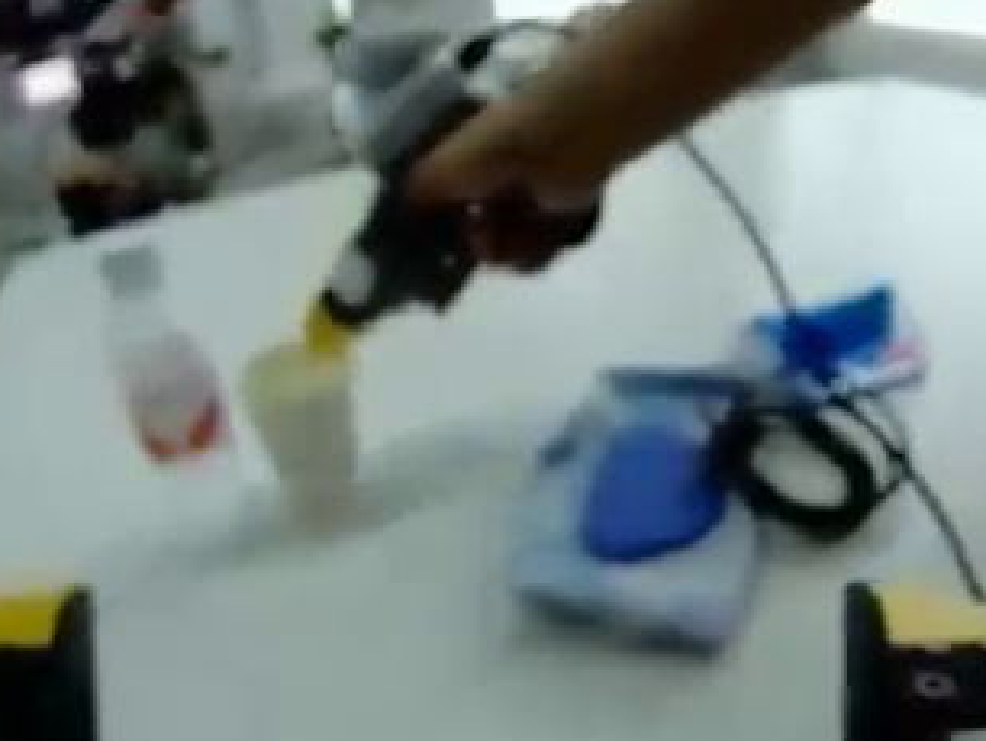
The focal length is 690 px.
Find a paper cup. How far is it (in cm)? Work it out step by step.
Position in the image: (294, 391)
Endpoints: (260, 436), (353, 429)
Size in pixels = √((353 - 260)² + (436 - 429)²) = 93 px
True size ≈ 5.3 cm
Depth = focal length × true size / size in pixels = 690 × 5.3 / 93 = 39.3 cm
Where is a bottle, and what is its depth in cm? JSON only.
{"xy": [165, 375], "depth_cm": 32.0}
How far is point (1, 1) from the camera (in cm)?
241.7
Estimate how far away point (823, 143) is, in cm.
106.9
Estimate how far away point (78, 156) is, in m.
2.211
